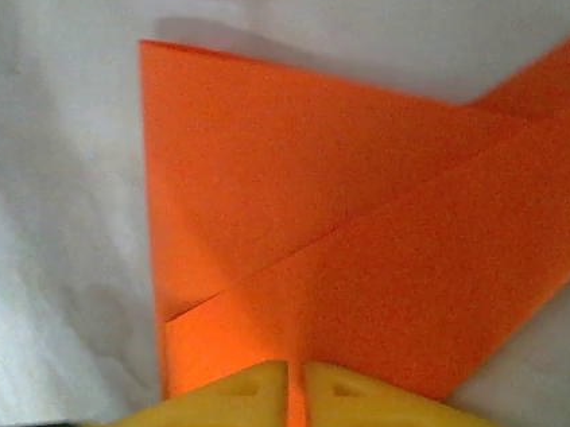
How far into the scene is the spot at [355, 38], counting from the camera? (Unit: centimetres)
7.1
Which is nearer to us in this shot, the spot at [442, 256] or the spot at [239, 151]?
spot at [442, 256]
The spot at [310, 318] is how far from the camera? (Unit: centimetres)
8.7
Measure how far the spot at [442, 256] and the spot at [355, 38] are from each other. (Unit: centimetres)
3.1
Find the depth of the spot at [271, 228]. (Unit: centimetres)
8.9
